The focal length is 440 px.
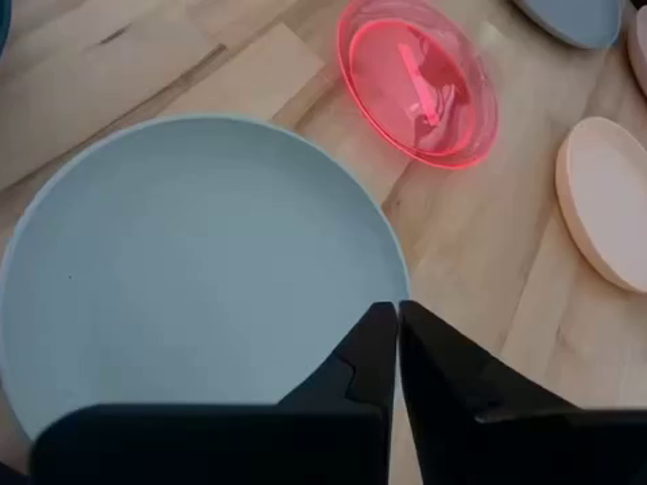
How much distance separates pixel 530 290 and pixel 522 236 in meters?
0.046

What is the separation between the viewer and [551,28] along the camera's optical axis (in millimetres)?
453

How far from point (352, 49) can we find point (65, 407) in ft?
0.944

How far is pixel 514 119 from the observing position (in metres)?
0.397

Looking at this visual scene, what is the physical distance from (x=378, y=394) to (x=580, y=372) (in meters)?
0.364

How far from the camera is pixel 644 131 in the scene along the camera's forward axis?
0.512m

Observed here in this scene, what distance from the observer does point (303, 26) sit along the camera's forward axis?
31.7 centimetres

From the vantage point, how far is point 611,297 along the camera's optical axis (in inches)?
15.39

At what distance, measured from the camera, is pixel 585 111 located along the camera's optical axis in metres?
0.461

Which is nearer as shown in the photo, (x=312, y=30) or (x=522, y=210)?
(x=312, y=30)

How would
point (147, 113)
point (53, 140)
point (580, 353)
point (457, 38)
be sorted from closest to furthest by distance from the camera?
point (53, 140), point (147, 113), point (580, 353), point (457, 38)

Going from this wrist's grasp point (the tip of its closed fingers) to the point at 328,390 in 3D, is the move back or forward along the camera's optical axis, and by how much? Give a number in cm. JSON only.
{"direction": "back", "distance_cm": 4.6}

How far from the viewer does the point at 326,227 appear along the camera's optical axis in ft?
0.917

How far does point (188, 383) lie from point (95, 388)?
4.0cm

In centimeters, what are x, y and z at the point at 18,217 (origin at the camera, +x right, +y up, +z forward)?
(-14.0, 1.1, 21.3)

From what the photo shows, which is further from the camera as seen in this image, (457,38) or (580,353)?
(457,38)

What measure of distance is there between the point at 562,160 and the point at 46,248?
40.9 cm

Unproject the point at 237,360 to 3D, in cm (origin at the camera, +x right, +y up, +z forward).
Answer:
(-4.5, -6.3, 23.6)

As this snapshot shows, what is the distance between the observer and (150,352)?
8.65 inches

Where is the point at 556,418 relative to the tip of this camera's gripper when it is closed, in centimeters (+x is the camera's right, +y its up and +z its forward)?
(0.0, 0.5, -7.2)

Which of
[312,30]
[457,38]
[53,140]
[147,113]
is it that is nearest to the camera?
[53,140]

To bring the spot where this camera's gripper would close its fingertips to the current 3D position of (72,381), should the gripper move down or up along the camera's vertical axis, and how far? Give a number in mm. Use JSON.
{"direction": "down", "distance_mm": 42}

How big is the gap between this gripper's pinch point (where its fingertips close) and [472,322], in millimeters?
225

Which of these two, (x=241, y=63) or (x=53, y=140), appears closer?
(x=53, y=140)

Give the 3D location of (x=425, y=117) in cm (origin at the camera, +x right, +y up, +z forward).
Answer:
(8.2, 10.0, 34.5)

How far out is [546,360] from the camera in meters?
0.333

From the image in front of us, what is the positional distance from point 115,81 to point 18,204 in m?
0.083
